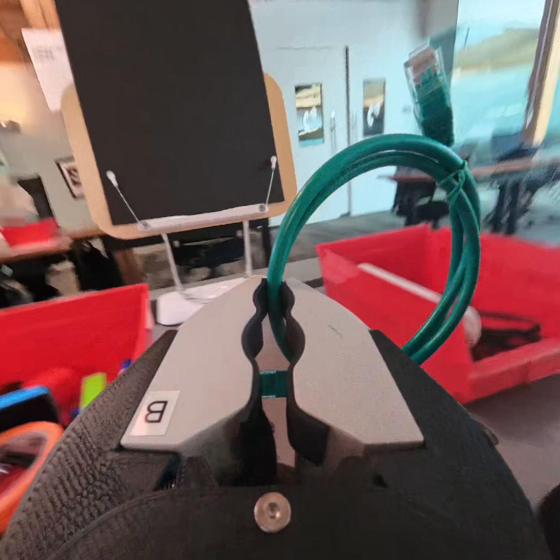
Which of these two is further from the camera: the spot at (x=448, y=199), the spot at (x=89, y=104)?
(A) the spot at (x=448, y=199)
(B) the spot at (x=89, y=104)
(B) the spot at (x=89, y=104)
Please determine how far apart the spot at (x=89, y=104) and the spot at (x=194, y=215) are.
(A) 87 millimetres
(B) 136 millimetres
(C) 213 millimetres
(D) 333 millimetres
(C) 213 millimetres
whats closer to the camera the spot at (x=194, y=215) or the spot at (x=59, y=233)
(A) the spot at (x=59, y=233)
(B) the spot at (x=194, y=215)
(B) the spot at (x=194, y=215)
